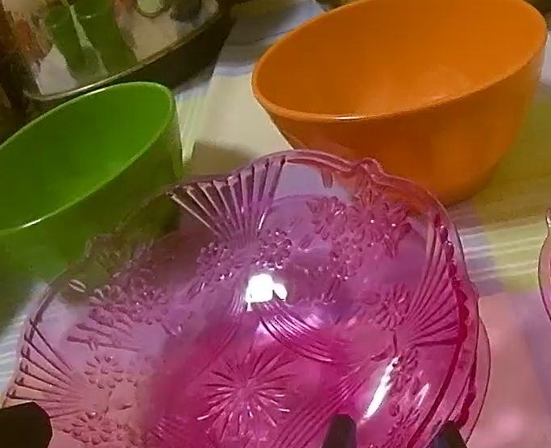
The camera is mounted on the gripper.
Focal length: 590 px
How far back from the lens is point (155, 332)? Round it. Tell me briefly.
Roughly 23 cm.
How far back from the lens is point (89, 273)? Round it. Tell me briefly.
Roughly 23 cm.
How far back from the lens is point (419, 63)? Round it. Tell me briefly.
Roughly 35 cm.
